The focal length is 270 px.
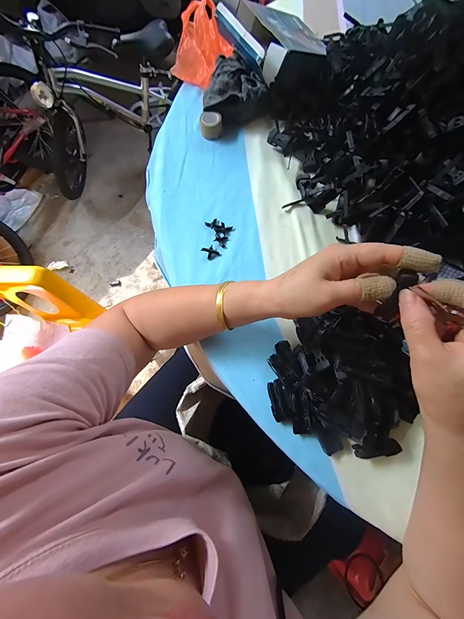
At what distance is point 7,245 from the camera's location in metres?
1.307

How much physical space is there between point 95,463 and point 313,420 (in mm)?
221

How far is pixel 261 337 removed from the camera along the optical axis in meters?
0.353

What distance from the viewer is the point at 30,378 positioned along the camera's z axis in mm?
213

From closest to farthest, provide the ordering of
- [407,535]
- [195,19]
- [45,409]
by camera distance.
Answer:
[45,409] → [407,535] → [195,19]

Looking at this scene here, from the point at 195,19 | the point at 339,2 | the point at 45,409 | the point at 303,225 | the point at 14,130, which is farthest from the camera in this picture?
the point at 14,130

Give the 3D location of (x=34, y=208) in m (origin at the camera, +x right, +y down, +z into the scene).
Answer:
(-1.128, -0.575, 1.529)

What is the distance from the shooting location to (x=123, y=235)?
1.419 metres

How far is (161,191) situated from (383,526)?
0.529 meters

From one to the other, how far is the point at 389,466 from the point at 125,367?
0.309 metres

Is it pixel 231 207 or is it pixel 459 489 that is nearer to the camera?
pixel 459 489

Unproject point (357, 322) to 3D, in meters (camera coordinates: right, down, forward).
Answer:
(0.144, 0.014, 0.307)

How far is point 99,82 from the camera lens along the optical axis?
114.5cm

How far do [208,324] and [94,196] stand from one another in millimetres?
1622

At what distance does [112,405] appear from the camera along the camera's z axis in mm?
266

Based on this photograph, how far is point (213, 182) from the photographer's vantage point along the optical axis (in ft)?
1.432

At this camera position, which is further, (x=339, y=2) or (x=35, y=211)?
(x=35, y=211)

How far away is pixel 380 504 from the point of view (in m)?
0.294

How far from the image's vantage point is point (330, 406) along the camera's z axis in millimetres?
282

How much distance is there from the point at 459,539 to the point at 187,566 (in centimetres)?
22.3

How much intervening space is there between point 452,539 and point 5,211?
208.0 centimetres

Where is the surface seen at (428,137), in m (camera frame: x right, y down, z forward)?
(0.279, -0.245, 0.381)

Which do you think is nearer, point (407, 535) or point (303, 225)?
point (407, 535)
